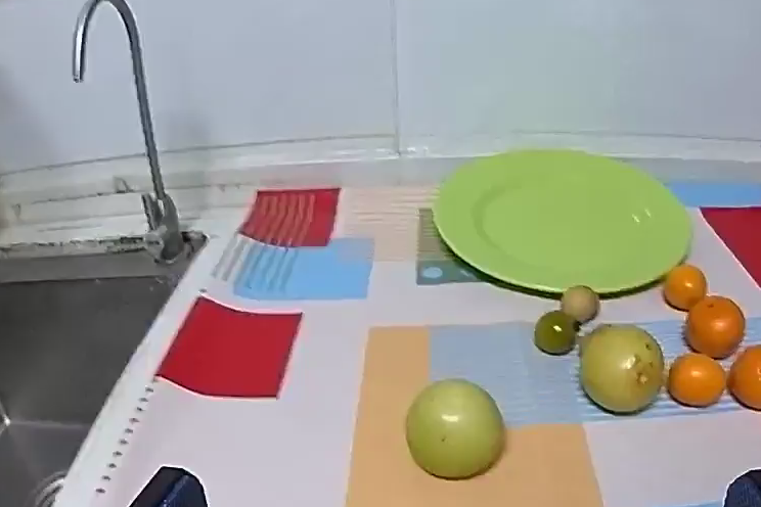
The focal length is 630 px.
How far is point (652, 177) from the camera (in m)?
0.578
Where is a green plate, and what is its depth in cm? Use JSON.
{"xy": [543, 221], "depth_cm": 55.3}
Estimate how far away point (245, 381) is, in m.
0.378
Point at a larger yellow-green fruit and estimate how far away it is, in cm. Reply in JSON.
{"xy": [623, 364], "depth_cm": 33.7}
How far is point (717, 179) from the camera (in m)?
0.637
